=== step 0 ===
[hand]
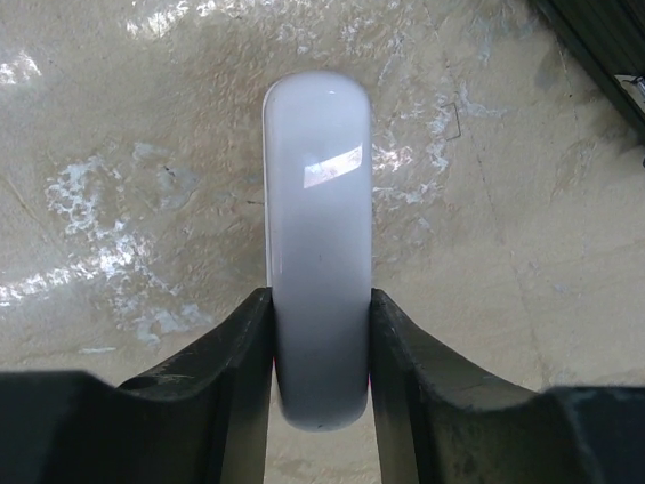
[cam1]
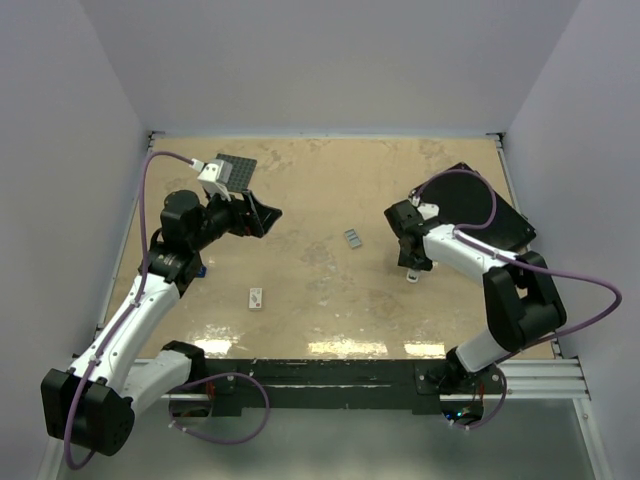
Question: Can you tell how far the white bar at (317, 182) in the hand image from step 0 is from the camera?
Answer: about 11.7 centimetres

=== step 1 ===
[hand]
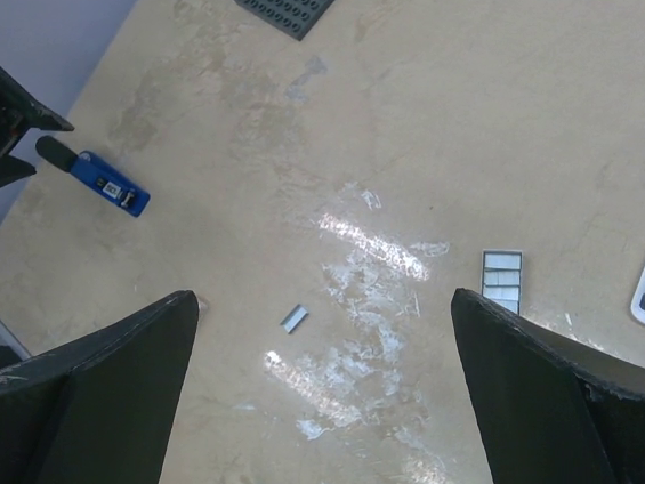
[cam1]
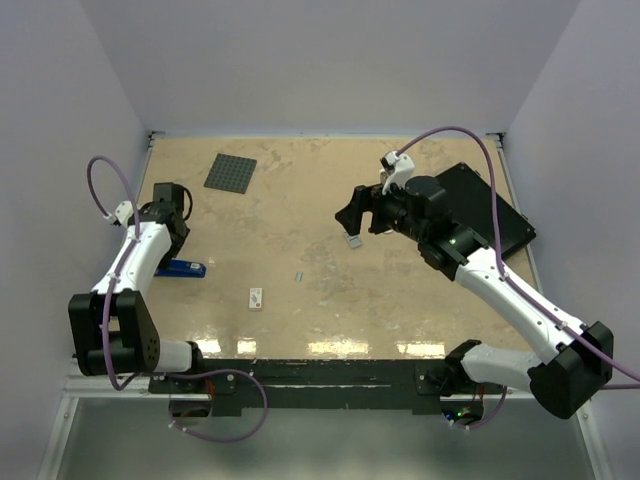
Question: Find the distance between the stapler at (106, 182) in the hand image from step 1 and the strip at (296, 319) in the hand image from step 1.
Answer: about 27.9 centimetres

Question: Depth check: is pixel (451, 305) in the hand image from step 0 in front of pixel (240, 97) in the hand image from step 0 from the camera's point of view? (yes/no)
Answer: no

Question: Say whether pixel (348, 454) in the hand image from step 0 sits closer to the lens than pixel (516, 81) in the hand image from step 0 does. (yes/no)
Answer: no

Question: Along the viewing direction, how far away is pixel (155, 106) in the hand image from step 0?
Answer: about 14.3 centimetres

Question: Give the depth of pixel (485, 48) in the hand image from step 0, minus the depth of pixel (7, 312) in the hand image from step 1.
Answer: -42.4 centimetres

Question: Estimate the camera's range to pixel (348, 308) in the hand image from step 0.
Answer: about 12.3 centimetres

